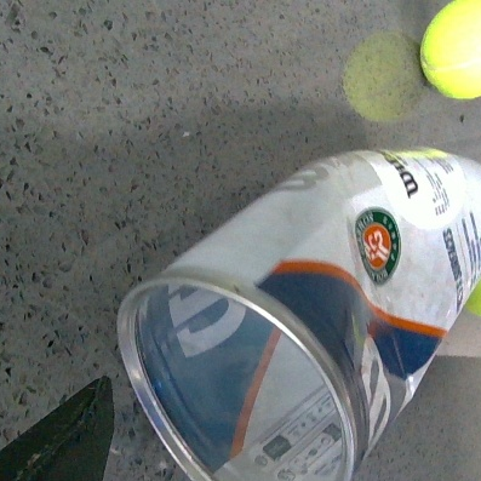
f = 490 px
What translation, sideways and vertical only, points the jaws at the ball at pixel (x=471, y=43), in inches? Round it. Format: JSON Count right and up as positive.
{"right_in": 5, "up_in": 2}

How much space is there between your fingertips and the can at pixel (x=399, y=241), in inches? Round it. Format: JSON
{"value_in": 3}

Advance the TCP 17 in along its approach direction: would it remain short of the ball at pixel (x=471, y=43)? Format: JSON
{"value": false}

